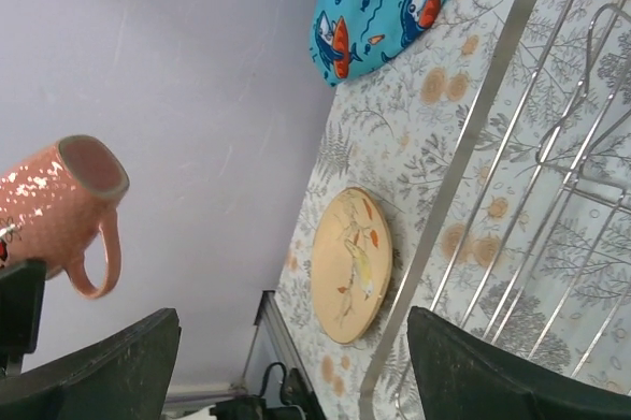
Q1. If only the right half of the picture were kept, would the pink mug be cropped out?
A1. Yes.

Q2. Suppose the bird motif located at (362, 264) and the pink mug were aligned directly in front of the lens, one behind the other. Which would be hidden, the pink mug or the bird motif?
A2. The bird motif.

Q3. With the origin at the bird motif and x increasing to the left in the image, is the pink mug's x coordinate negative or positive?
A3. Positive.

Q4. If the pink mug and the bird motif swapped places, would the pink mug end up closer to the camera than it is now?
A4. No.

